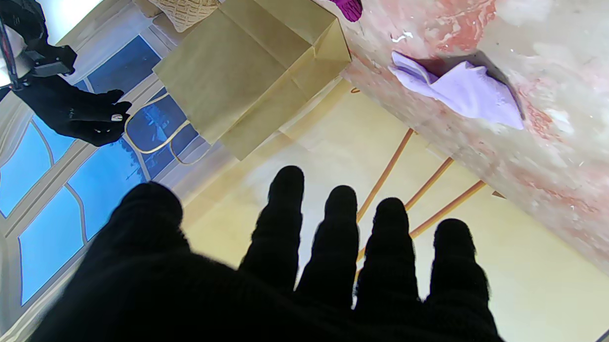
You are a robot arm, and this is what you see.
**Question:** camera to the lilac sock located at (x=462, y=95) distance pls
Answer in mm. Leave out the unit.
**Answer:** 257

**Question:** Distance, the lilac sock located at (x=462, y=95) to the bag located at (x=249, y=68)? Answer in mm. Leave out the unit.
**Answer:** 302

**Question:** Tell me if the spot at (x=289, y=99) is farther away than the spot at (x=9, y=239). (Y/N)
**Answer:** N.

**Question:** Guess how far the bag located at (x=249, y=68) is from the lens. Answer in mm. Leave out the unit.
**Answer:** 420

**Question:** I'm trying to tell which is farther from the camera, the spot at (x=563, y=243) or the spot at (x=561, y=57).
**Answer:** spot at (x=563, y=243)

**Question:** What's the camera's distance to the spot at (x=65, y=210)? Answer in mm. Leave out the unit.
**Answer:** 647

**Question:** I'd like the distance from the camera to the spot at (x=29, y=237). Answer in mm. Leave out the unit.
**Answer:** 642

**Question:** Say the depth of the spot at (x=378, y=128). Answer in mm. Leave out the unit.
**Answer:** 591

